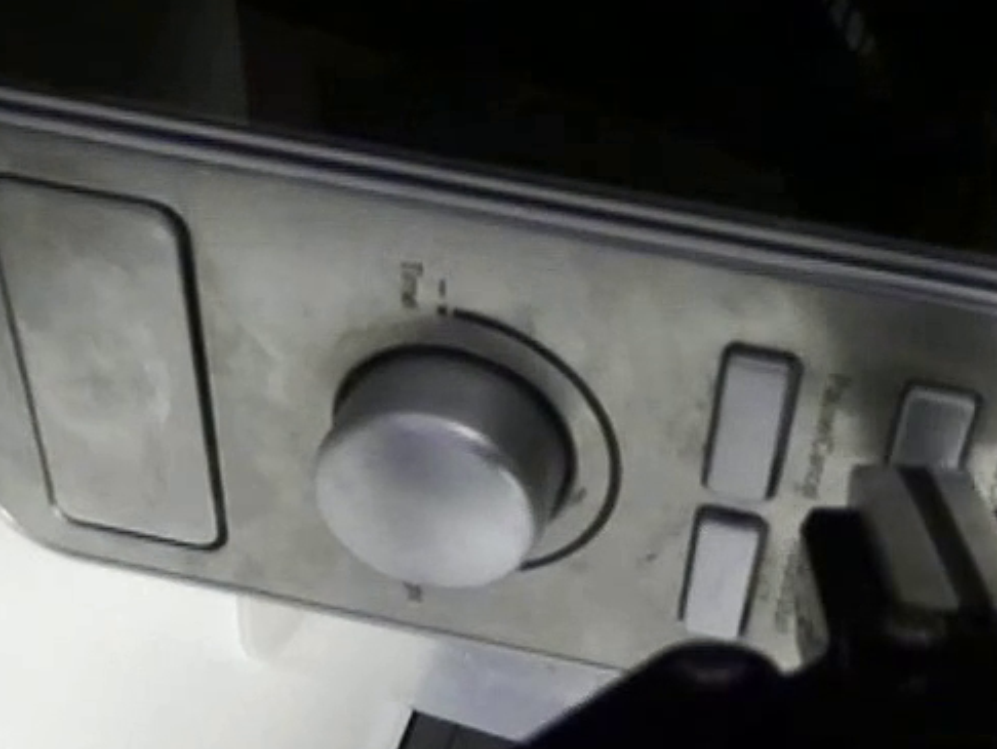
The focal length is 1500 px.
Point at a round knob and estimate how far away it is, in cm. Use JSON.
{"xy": [448, 448], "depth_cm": 18.5}
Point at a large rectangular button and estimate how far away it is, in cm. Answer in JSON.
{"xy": [93, 249], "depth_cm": 19.0}
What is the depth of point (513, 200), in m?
0.173
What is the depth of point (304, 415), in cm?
20.1
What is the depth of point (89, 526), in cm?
22.4
